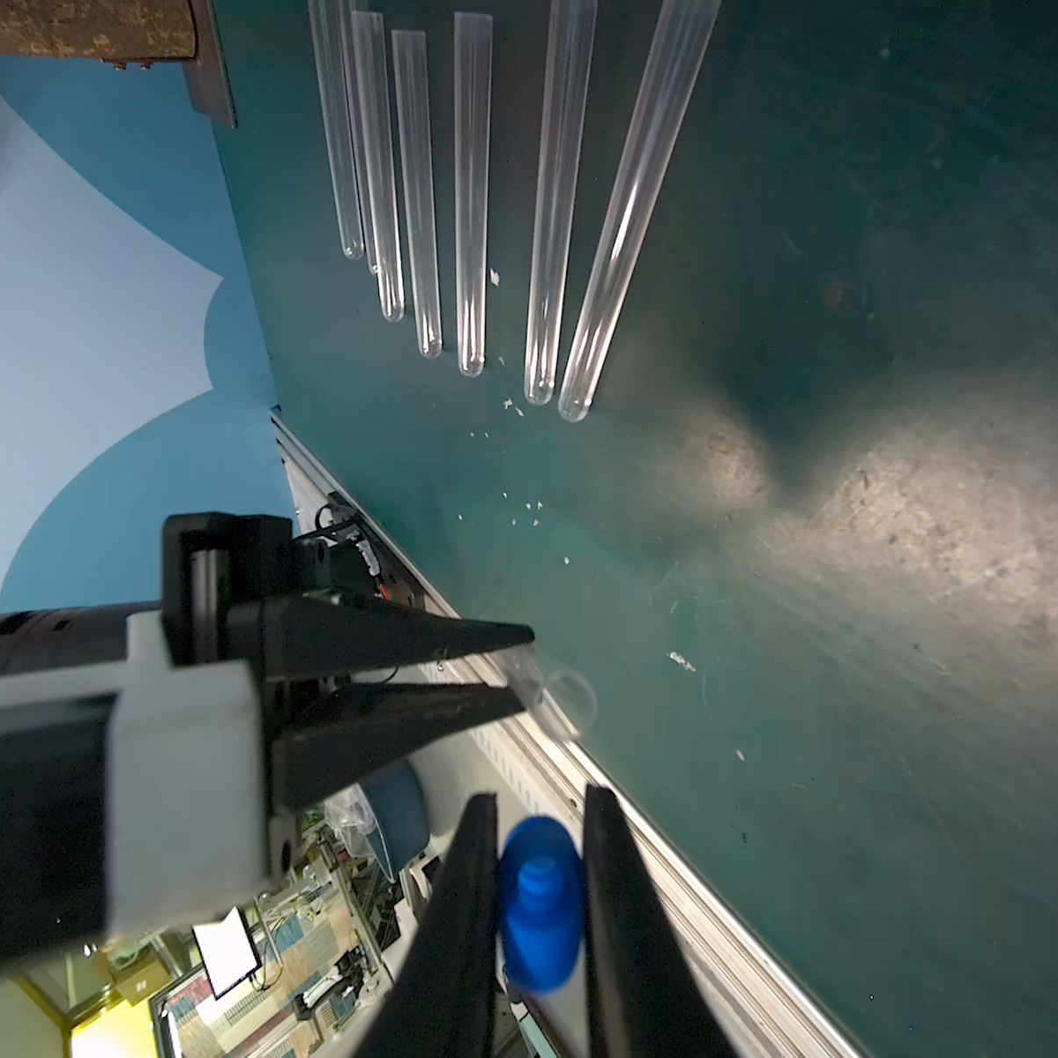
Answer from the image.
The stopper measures 0.011 metres across.
